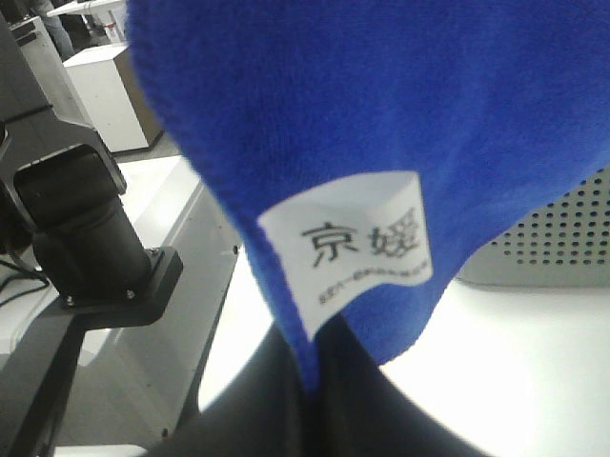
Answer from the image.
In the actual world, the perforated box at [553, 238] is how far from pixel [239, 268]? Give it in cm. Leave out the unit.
32.5
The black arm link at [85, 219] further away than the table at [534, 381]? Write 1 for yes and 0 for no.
1
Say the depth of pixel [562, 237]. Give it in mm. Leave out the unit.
389
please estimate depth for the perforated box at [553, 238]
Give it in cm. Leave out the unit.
39.1
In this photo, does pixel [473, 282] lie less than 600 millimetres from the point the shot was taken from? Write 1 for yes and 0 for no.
1
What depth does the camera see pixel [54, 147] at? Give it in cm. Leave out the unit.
42.1
